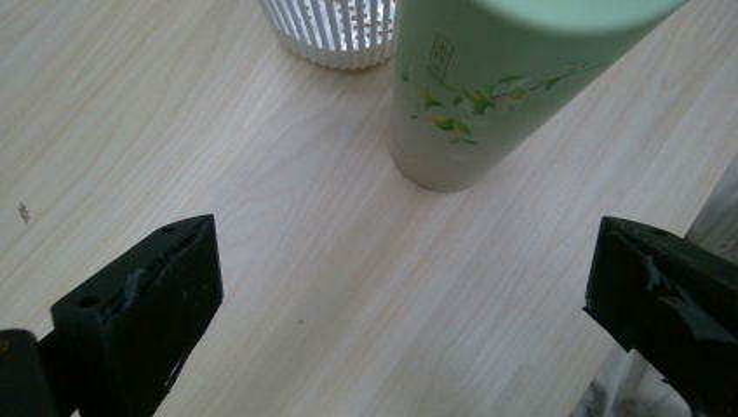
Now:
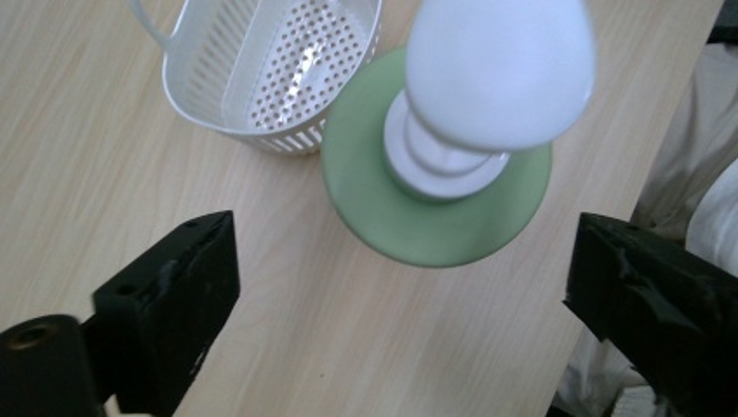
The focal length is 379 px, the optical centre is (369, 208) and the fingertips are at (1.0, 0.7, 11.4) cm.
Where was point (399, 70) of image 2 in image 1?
out of view
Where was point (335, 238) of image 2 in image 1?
[354, 167]
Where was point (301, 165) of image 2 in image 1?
[336, 82]
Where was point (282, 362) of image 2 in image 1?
[258, 295]
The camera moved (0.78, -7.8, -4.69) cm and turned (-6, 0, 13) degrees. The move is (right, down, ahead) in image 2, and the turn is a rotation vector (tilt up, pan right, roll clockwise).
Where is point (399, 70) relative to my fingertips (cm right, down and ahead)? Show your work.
Same point in image 1: out of view, so can't triangulate
Depth ≈ 12.7 cm
Right of the camera = (x - centre x) · depth / focal length = (399 - 369) · 12.7 / 379 = 1.0 cm
Down from the camera = (y - centre y) · depth / focal length = (70 - 208) · 12.7 / 379 = -4.6 cm
Offset = (right, down, depth) - fingertips = (1.0, -4.6, 12.7) - (1.0, 0.7, 11.4) = (0.0, -5.3, 1.3) cm
Between the fingers? no
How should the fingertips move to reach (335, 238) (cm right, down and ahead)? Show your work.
Same point in image 1: (354, 167)
Lens distortion: small
With the camera's turn undone = (354, 167) rotated by (6, 0, -13) degrees = (340, 131)
Shift in y = 131 - 238 = -107 px
Pixels from centre = 131 - 208 = -77 px
Depth = (focal length · move down - pixels from centre · move ahead) / shift = (379 · (-7.8) - (-77) · (-4.69)) / (-107) = (-2956.2 - 361.13) / (-107) = -3317.33 / (-107) = 31.0 cm
Right of the camera = (x - centre x) · depth / focal length = (335 - 369) · 31.0 / 379 = -2.8 cm
Down from the camera = (y - centre y) · depth / focal length = (238 - 208) · 31.0 / 379 = 2.5 cm
Offset = (right, down, depth) - fingertips = (-2.8, 2.5, 31.0) - (1.0, 0.7, 11.4) = (-3.8, 1.8, 19.6) cm
Between the fingers? no
